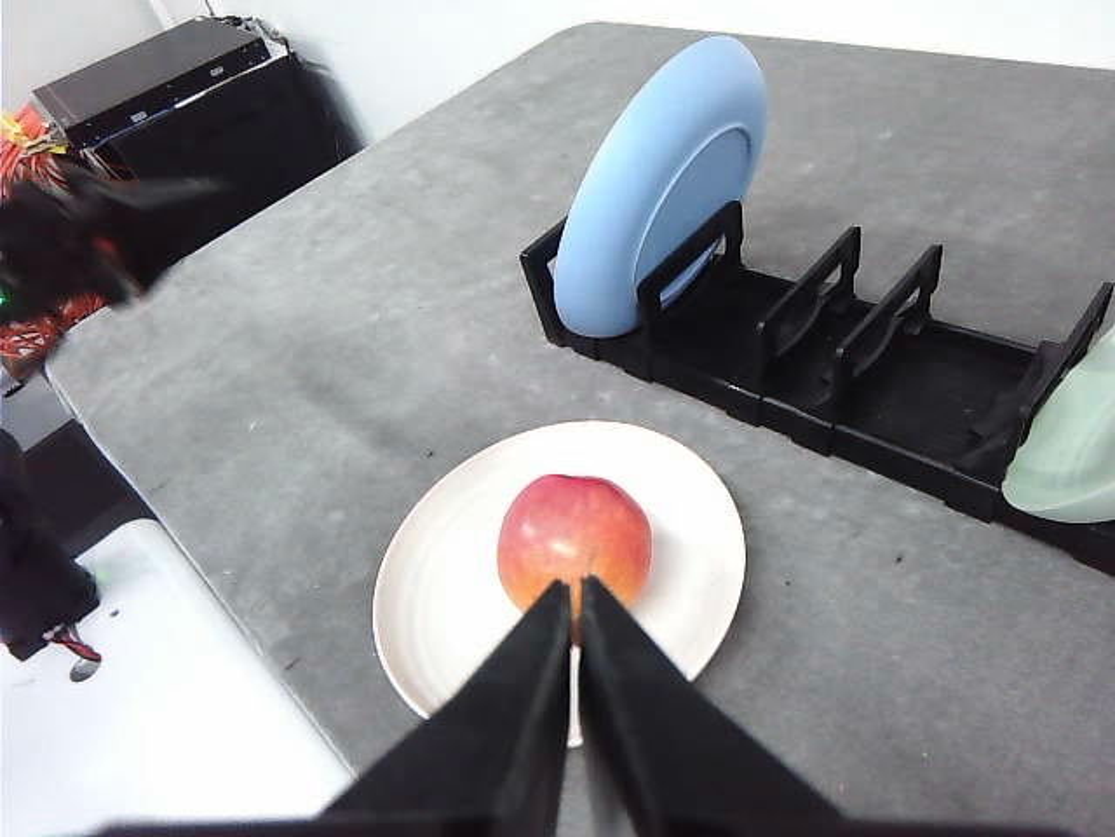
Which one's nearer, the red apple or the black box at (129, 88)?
the red apple
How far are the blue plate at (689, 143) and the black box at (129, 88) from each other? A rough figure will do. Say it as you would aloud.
one thousand five hundred thirty-five millimetres
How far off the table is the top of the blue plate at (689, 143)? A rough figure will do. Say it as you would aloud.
one hundred eighty-five millimetres
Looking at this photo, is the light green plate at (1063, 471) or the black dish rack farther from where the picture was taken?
the black dish rack
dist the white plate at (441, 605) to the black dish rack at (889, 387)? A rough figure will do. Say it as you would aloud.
two hundred eighty-eight millimetres
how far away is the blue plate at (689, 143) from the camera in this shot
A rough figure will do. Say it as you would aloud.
four hundred thirty-three millimetres
